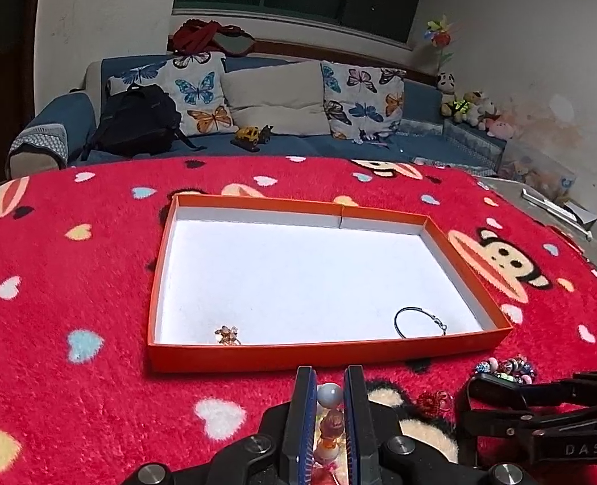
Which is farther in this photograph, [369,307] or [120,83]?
[120,83]

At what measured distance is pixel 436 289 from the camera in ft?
1.108

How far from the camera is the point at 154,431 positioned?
6.93 inches

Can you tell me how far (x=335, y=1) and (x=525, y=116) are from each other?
1.739m

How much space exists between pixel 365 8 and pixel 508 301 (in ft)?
9.831

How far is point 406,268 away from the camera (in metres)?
0.359

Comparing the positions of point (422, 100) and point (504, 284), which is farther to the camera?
point (422, 100)

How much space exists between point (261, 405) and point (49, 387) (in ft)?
0.499

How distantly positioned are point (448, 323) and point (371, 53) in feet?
9.405

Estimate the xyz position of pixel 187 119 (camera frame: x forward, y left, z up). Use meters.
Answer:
(1.506, 0.522, 0.578)

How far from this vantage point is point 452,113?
7.265 feet

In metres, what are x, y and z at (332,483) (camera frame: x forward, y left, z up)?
(0.165, -0.017, -0.137)

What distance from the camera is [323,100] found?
1874 mm

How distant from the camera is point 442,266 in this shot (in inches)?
14.67

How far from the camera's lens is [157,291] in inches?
9.35

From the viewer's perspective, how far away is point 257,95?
5.620ft

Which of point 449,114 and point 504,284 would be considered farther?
point 449,114

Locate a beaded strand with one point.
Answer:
(331, 405)
